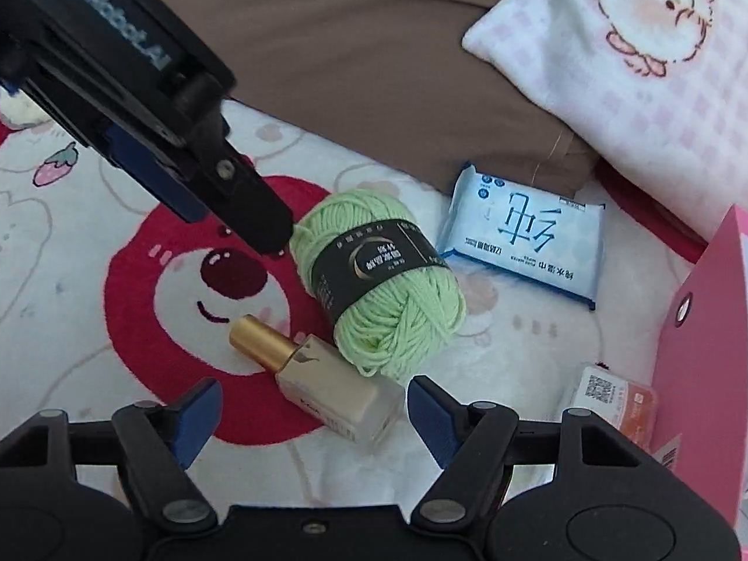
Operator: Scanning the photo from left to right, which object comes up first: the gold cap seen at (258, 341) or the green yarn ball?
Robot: The gold cap.
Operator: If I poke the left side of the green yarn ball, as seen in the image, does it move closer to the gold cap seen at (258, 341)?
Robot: No.
